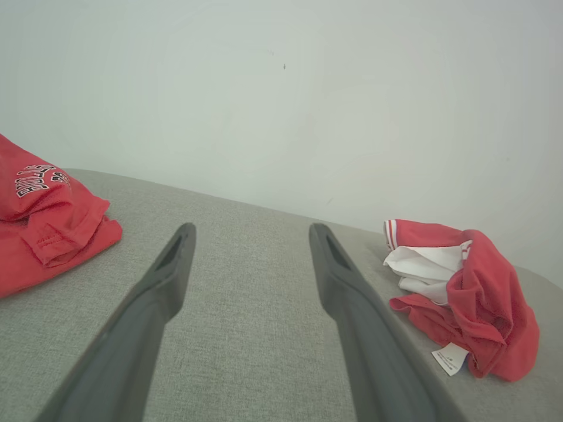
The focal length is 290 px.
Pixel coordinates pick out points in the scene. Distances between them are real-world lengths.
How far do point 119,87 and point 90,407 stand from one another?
612 millimetres

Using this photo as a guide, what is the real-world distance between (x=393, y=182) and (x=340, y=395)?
1.799ft

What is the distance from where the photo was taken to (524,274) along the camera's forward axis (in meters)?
0.615

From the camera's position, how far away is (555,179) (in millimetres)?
753

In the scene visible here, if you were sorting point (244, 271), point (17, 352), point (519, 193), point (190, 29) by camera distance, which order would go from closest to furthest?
point (17, 352)
point (244, 271)
point (190, 29)
point (519, 193)

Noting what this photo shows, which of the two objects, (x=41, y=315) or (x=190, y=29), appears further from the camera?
(x=190, y=29)

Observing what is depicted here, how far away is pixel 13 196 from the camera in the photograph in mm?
219

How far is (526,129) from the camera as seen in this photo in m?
0.689

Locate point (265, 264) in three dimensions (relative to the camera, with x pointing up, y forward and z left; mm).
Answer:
(-65, 344, 19)

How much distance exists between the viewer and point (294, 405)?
0.211 metres

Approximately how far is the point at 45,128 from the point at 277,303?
0.586 m

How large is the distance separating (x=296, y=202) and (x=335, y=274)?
0.590 m

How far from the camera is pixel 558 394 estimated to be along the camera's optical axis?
0.305m

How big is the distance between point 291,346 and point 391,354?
211 mm

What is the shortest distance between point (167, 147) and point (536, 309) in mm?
706

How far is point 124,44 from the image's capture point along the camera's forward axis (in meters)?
0.495

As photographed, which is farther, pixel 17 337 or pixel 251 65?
pixel 251 65

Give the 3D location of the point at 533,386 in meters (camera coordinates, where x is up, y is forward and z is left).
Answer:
(-0.185, 0.304, -0.267)

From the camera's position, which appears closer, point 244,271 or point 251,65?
point 244,271

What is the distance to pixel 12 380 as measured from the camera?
0.162 metres

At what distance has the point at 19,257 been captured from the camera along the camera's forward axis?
208mm

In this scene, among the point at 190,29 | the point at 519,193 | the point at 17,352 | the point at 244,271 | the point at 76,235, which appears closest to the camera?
the point at 17,352

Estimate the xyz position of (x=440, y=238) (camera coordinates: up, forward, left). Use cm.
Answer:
(-3.7, 39.3, -20.8)
